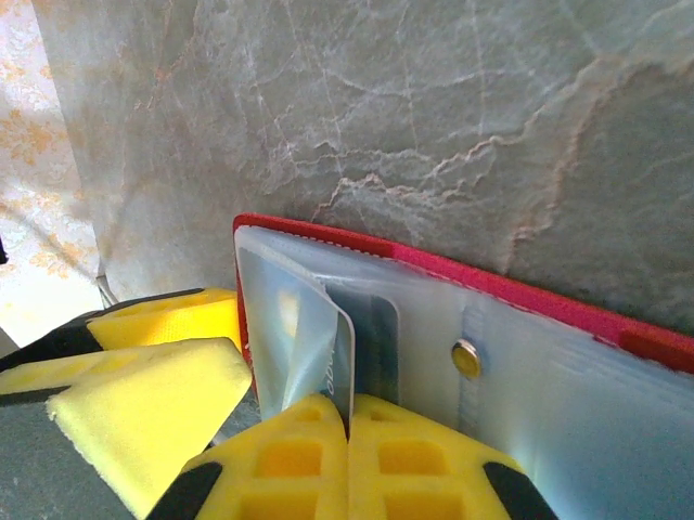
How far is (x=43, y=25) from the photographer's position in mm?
363

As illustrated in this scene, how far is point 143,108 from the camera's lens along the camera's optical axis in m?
0.198

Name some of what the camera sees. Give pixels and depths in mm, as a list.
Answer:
- card holder (521, 293): 64 mm
- thin pale credit card (341, 358): 86 mm

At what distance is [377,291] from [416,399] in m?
0.023

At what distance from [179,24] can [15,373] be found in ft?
0.385

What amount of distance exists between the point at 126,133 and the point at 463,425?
238 mm

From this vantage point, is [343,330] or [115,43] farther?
[115,43]

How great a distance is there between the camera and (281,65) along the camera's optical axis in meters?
0.101

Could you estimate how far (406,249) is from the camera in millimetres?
82

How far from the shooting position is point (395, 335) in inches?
3.31

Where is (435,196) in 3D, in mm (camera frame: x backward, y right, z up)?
(-74, 15, 11)

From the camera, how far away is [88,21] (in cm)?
23.7

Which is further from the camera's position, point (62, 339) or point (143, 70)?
point (143, 70)

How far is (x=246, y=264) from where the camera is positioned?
0.119 m

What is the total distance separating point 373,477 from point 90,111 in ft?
1.103

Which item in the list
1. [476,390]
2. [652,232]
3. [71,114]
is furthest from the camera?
[71,114]

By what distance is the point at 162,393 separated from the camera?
0.097 metres

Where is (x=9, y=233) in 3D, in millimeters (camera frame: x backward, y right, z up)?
(-482, -393, 26)
